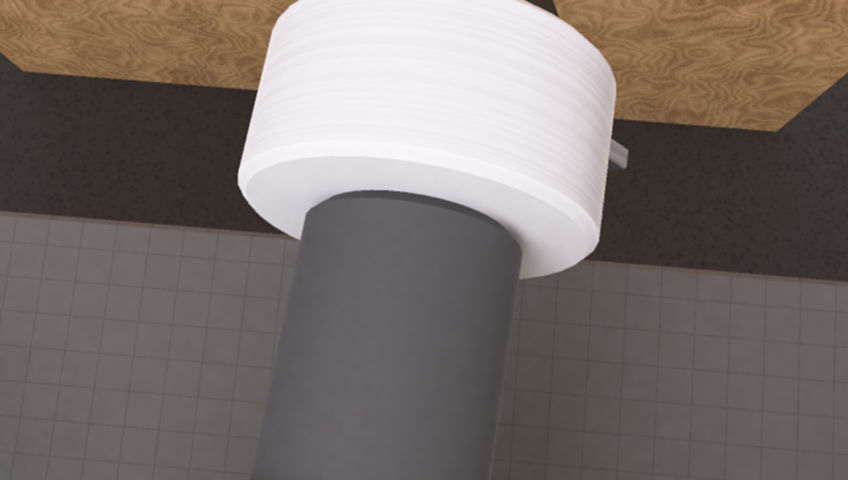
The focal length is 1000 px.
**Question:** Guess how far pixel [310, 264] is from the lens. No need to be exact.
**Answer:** 20 centimetres

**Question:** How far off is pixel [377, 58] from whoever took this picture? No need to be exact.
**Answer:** 19 centimetres

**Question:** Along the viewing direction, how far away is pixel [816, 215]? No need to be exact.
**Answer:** 117 centimetres

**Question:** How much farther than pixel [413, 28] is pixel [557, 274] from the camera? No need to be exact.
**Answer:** 16 centimetres

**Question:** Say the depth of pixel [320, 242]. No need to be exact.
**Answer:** 20 centimetres

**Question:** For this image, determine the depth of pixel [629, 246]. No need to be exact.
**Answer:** 116 centimetres

